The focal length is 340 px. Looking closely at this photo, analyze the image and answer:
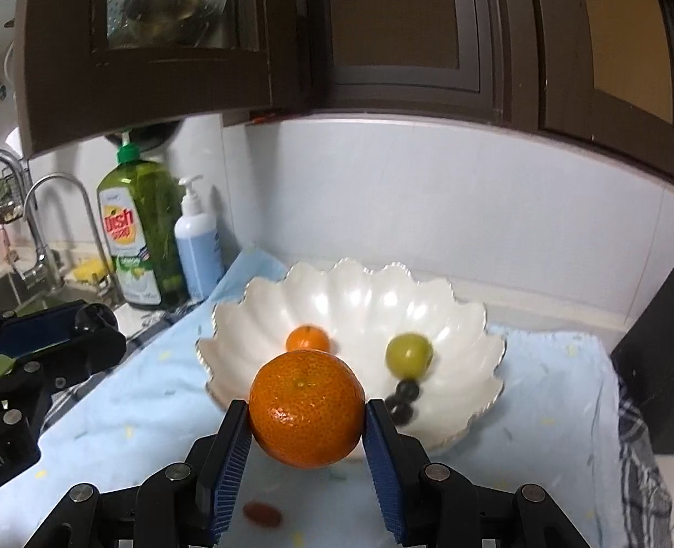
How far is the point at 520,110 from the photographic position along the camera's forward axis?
0.353 meters

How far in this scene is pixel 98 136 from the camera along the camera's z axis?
20.8cm

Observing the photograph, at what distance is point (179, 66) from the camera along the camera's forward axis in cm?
24.6

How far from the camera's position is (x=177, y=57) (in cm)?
24.0

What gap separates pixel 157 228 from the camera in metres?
0.405

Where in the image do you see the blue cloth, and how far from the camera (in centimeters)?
(558, 406), 27.8 centimeters

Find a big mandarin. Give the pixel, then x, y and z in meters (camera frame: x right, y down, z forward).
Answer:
[306,408], at (-0.009, 0.042, 0.100)

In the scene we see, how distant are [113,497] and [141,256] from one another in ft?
1.385

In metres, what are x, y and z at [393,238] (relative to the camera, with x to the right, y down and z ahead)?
(0.071, -0.045, 0.418)

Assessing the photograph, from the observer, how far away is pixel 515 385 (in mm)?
310

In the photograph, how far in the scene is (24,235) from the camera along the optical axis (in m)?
0.717

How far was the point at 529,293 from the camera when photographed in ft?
1.275

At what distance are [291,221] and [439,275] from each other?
207 millimetres

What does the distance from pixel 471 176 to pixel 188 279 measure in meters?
0.398

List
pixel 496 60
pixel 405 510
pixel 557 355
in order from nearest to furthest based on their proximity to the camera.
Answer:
pixel 405 510 < pixel 557 355 < pixel 496 60

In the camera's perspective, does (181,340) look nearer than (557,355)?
No

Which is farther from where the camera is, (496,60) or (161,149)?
(161,149)

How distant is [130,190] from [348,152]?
0.915 feet

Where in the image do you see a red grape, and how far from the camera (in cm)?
(263, 513), 19.3 cm

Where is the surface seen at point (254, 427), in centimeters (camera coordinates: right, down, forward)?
(-2.8, 5.2, 10.3)
